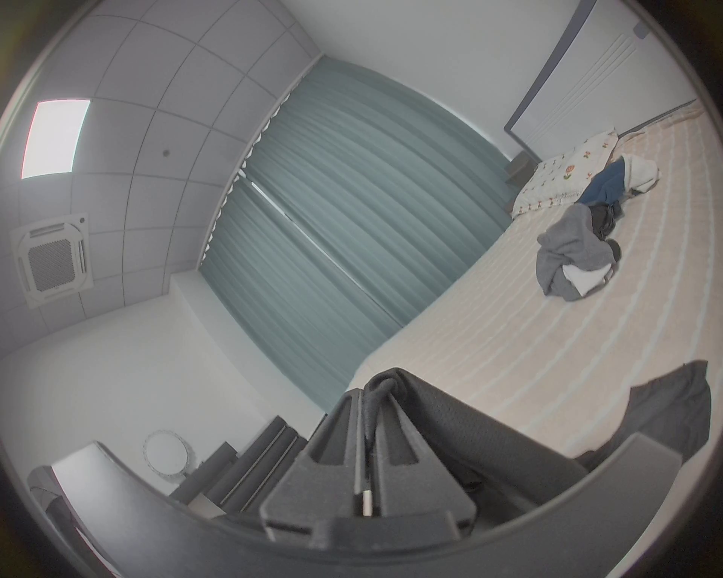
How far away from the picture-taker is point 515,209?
3.207 ft

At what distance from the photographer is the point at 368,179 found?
5.023ft

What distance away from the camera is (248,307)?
2.276m

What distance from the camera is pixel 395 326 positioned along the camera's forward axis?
69.14 inches

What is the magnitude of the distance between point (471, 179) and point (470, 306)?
3.826 ft

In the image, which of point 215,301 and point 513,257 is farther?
point 215,301

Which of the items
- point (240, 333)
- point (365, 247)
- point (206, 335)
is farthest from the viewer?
point (240, 333)

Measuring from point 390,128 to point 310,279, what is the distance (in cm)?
157.4

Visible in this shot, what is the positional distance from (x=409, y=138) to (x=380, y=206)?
649mm

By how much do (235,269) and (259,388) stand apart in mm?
1491

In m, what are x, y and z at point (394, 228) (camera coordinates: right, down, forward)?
(0.276, -0.498, 1.568)

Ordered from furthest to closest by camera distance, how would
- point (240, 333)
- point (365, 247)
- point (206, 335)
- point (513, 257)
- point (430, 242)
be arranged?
point (240, 333) → point (206, 335) → point (365, 247) → point (430, 242) → point (513, 257)

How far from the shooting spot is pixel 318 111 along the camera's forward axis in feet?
4.880

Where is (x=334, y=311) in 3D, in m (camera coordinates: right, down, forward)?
(-0.258, 0.215, 1.904)

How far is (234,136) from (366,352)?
8.836ft

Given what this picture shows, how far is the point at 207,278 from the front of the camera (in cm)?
245.7

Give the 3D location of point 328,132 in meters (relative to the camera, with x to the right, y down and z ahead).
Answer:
(-0.299, -1.471, 1.515)

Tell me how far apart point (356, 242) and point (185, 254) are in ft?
7.876

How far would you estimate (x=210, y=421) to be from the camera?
1.610m

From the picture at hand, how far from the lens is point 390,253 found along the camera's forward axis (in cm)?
162.3

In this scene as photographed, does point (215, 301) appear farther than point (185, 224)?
Yes

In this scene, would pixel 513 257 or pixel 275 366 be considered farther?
pixel 275 366

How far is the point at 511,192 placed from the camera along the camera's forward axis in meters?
1.236
